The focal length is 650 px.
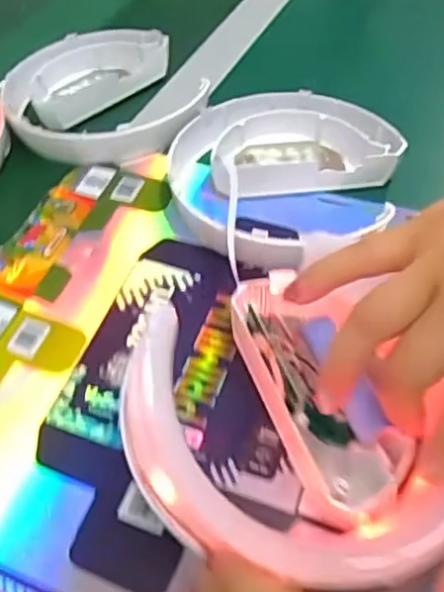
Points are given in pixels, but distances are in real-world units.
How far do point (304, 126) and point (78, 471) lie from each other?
28.5 cm

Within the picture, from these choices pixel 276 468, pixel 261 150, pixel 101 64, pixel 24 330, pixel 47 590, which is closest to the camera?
pixel 47 590

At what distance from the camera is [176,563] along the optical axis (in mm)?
301

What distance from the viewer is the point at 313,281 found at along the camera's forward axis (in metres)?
0.281

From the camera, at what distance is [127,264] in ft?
1.354

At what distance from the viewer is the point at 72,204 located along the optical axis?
0.444 meters

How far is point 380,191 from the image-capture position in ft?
1.488

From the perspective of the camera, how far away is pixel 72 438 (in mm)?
338

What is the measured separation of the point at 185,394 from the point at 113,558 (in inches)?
3.53

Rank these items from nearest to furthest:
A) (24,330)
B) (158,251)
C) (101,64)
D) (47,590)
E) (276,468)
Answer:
(47,590) < (276,468) < (24,330) < (158,251) < (101,64)

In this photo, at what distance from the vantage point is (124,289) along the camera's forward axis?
39.8cm

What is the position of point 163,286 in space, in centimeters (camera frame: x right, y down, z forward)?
(-3.6, -0.6, 39.9)

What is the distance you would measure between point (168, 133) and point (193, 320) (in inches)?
6.47

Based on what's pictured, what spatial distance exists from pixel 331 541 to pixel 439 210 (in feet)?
0.462

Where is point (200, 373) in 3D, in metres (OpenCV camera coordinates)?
(-0.013, 0.042, 0.363)

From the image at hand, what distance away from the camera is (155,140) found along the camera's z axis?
0.475 metres

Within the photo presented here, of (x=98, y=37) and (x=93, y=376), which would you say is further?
(x=98, y=37)

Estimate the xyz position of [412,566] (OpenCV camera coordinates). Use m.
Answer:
(0.070, 0.100, 0.255)

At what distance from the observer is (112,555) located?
30.3 cm

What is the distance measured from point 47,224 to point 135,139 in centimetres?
9.2

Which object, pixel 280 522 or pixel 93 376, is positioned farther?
pixel 93 376

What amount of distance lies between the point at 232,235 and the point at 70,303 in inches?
4.24

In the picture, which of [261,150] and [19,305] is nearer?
[19,305]
